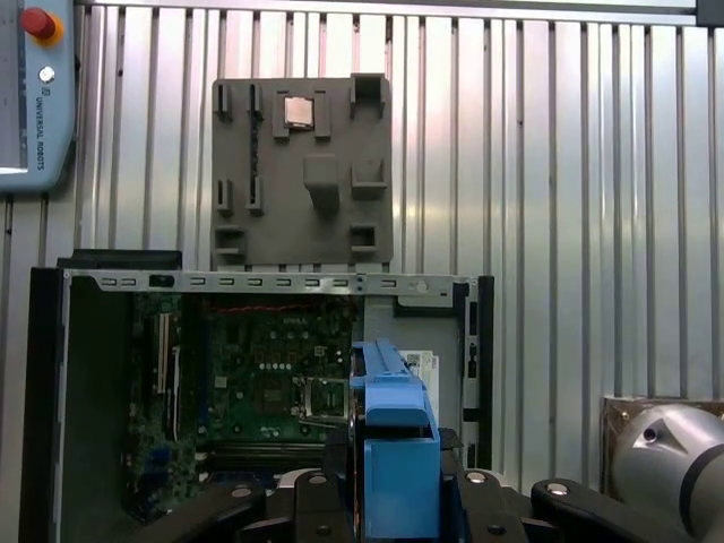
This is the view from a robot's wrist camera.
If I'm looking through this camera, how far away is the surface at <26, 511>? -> 33.4 centimeters
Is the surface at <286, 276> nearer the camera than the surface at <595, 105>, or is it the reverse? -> The surface at <286, 276>
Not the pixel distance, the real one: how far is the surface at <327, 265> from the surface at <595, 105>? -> 38.0 centimeters
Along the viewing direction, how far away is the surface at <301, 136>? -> 52.0 centimeters
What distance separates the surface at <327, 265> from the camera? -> 52.0 centimeters
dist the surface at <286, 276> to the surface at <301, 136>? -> 23.7 centimeters
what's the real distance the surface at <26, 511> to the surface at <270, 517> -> 34.4 centimeters
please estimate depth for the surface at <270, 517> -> 10.6 centimeters
